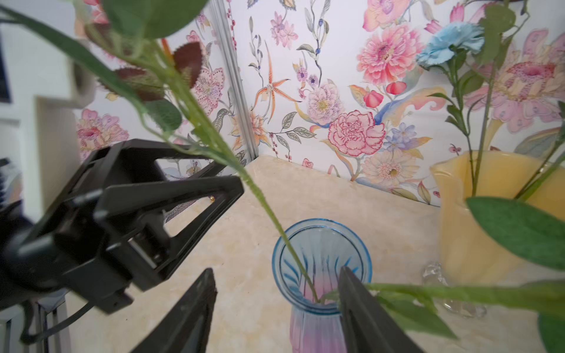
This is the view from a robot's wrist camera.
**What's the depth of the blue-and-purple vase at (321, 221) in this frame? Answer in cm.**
Estimated at 23.5 cm.

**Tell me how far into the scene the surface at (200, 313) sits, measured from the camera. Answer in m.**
About 0.082 m from the camera.

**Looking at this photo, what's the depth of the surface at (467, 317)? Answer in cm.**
Close to 32.0 cm.

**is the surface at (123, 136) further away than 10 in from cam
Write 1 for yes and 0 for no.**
1

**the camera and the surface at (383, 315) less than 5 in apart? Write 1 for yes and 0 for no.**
1

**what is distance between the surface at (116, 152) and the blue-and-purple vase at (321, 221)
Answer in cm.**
approx 20.5 cm

